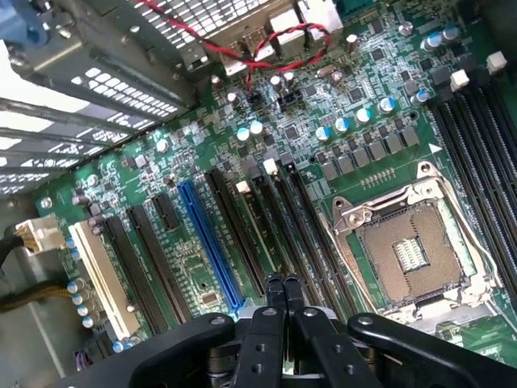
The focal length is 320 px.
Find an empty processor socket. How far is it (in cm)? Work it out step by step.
Position in the image: (409, 250)
Opposite edges: (394, 213), (426, 297)
Size in the image = √((426 − 394)² + (297 − 213)²) = 90 px
Physical size ≈ 5.7 cm
Distance from the camera = focal length × physical size ÷ size in the image = 320 × 5.7 ÷ 90 = 20.3 cm
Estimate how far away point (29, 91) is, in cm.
12.0
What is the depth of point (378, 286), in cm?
20.3
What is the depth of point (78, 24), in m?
0.104
